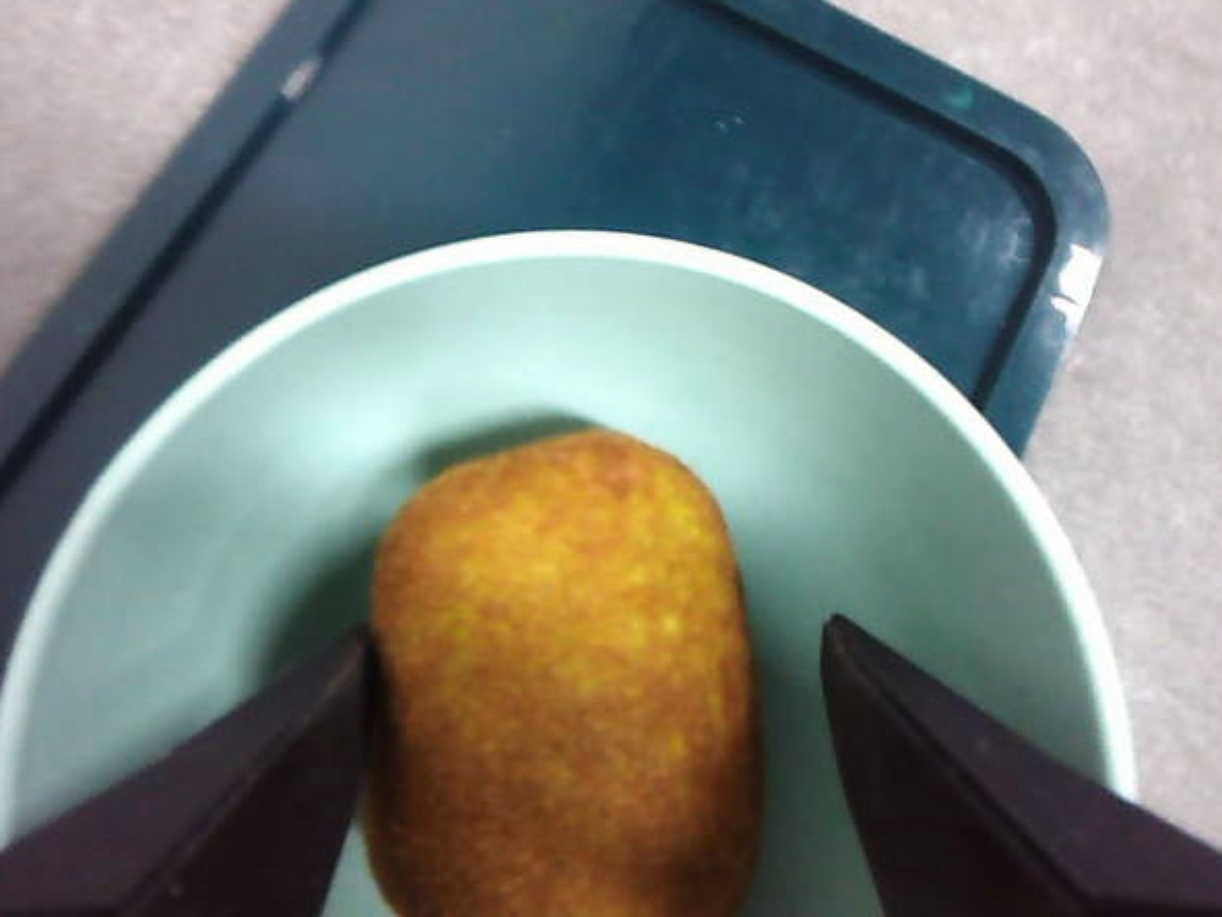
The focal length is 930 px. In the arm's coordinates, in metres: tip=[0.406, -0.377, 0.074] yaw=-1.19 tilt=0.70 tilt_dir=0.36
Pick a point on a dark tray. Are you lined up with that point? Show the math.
Dark tray: at (457, 81)
Spot straight below the gripper: (611, 648)
Offset right in the picture ≈ -0.030 m
Offset up in the picture ≈ 0.116 m
Picture right, in the arm's axes = (cos(yaw), sin(yaw)) = (cos(-1.19), sin(-1.19)) = (0.372, -0.928)
Picture up, in the arm's axes = (-sin(yaw), cos(yaw)) = (0.928, 0.372)
Move = offset right × picture right + offset up × picture up = -0.030 × (0.372, -0.928) + 0.116 × (0.928, 0.372) = (0.096, 0.071) m
Target = tip + move = (0.406, -0.377) + (0.096, 0.071) = (0.502, -0.306) m
Distance to move = √(0.096² + 0.071²) = 0.119 m
Lined up (within 0.02 m)? 0.119 ≥ 0.02, so no
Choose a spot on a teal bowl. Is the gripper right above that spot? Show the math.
Teal bowl: at (213, 556)
Spot straight below the gripper: (611, 648)
Offset right in the picture ≈ -0.052 m
Offset up in the picture ≈ 0.011 m
Picture right, in the arm's axes = (cos(yaw), sin(yaw)) = (cos(-1.19), sin(-1.19)) = (0.372, -0.928)
Picture up, in the arm's axes = (-sin(yaw), cos(yaw)) = (0.928, 0.372)
Move = offset right × picture right + offset up × picture up = -0.052 × (0.372, -0.928) + 0.011 × (0.928, 0.372) = (-0.009, 0.052) m
Target = tip + move = (0.406, -0.377) + (-0.009, 0.052) = (0.397, -0.325) m
Distance to move = √((-0.009)² + 0.052²) = 0.053 m
Lined up (within 0.02 m)? 0.053 ≥ 0.02, so no
